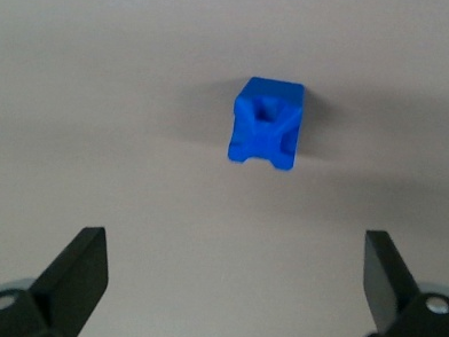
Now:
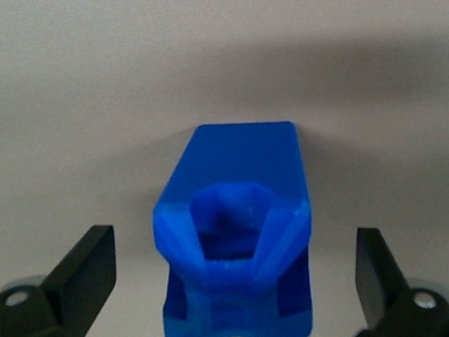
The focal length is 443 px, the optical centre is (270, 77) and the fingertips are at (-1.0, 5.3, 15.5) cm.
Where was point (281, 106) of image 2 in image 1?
[298, 75]
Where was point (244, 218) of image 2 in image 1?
[271, 113]
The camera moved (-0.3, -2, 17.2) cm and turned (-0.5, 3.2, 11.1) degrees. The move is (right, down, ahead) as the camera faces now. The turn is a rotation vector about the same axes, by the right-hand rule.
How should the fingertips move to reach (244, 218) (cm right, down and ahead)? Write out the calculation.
Same point in image 1: (271, 113)
Lens distortion: small
Corrected for the turn = (271, 113) rotated by (0.5, -3.2, -11.1) degrees = (253, 111)
Parallax in y = 111 - 218 = -107 px
Pixels from centre = 111 - 77 = 34 px
Depth = (focal length * move down - pixels from centre * move ahead) / parallax = (443 * (-2) - 34 * 17.2) / (-107) = (-886 - 584.8) / (-107) = -1470.8 / (-107) = 13.7 cm
Right of the camera = (x - centre x) * depth / focal length = (244 - 270) * 13.7 / 443 = -0.8 cm
Down from the camera = (y - centre y) * depth / focal length = (218 - 77) * 13.7 / 443 = 4.4 cm
Offset = (right, down, depth) - fingertips = (-0.8, 4.4, 13.7) - (-1.0, 5.3, 15.5) = (0.2, -0.9, -1.8) cm
If I closed now, would that point be between the fingertips? maybe
